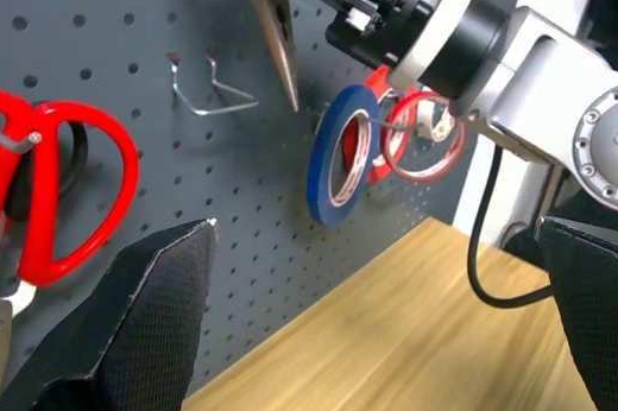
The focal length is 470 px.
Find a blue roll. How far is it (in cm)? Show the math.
Position in the image: (330, 206)
Opposite edges: (318, 221), (367, 88)
Size in the image = √((367 - 318)² + (221 - 88)²) = 142 px
Physical size ≈ 10.9 cm
Depth = focal length × physical size / size in the image = 470 × 10.9 / 142 = 36.1 cm
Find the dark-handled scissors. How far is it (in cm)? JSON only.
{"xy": [8, 185], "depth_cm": 17.3}
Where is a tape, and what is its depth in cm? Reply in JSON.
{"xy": [378, 168], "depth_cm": 44.9}
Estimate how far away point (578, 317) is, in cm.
8.8
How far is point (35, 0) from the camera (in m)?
0.183
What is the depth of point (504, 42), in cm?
19.6
